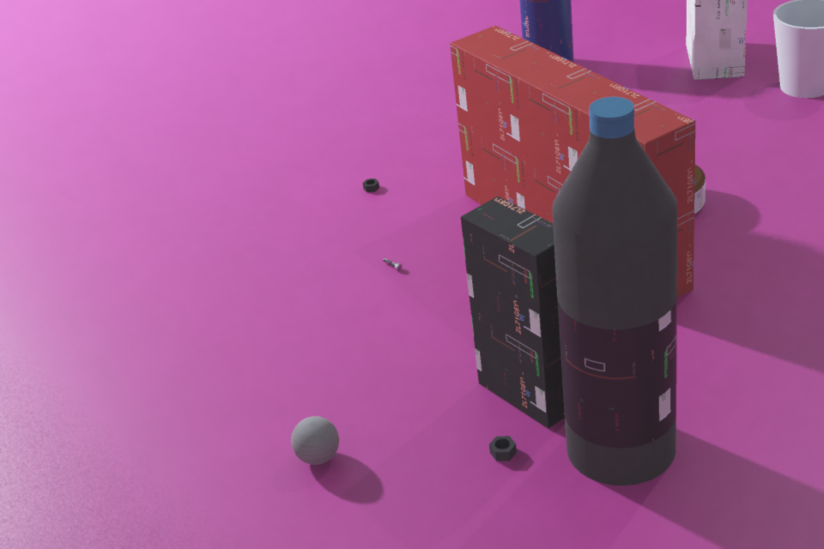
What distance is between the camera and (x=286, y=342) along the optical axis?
1.203 m

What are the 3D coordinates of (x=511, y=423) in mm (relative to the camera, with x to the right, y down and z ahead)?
(84, 126, 1074)

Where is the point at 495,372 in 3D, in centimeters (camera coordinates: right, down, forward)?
(7.2, 8.4, 108.9)

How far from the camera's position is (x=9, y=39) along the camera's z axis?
6.226 feet

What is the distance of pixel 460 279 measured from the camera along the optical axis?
125.6cm

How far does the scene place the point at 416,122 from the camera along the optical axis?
1537 mm

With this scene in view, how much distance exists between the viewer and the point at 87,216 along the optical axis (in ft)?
4.727

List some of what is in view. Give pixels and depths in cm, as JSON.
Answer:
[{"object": "box", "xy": [515, 307], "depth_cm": 101.8}, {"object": "bottle", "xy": [617, 304], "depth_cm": 89.9}]

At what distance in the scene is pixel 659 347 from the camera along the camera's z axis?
0.932 m

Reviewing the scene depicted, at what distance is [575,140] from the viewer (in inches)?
45.65

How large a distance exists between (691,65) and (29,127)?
0.846m

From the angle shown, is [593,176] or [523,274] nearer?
[593,176]

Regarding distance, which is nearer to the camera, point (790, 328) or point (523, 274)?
point (523, 274)

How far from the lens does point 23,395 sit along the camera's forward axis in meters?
1.183

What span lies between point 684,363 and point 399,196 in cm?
41.4

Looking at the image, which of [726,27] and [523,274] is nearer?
[523,274]

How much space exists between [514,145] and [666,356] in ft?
1.229

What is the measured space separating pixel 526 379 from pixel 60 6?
4.071 feet
